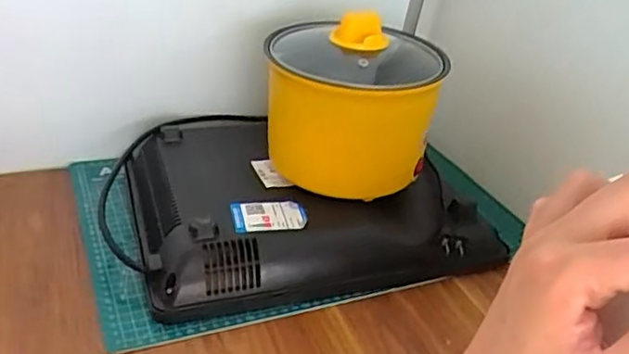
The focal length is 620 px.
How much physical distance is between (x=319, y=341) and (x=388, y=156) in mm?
177

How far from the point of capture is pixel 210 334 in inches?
19.56

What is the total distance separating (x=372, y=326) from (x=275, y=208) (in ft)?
0.447

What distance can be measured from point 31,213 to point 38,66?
0.146m

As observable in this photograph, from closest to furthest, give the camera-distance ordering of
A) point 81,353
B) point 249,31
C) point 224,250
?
1. point 81,353
2. point 224,250
3. point 249,31

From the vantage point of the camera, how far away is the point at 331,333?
1.703ft

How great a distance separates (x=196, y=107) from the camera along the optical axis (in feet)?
2.349

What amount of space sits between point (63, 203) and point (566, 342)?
526mm

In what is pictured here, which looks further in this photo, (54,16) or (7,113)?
(7,113)

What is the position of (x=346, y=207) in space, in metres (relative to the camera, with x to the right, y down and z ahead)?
(0.030, 0.029, 0.584)

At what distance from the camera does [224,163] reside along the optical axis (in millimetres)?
640

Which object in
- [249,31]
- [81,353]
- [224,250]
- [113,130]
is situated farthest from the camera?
[113,130]

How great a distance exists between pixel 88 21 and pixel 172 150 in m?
0.174

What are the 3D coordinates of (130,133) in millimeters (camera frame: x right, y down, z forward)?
(-218, -51, 730)

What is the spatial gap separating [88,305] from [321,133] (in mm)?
245

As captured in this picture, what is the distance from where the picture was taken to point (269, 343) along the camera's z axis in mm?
507

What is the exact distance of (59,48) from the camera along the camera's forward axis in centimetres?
57.0

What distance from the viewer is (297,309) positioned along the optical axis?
53.3 centimetres

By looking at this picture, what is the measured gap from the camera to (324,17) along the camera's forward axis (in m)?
0.657

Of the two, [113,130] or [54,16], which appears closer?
[54,16]

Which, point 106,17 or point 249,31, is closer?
point 106,17

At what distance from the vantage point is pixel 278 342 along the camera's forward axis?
0.510 meters

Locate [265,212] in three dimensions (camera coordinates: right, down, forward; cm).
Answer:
(-4.4, 3.2, 55.6)
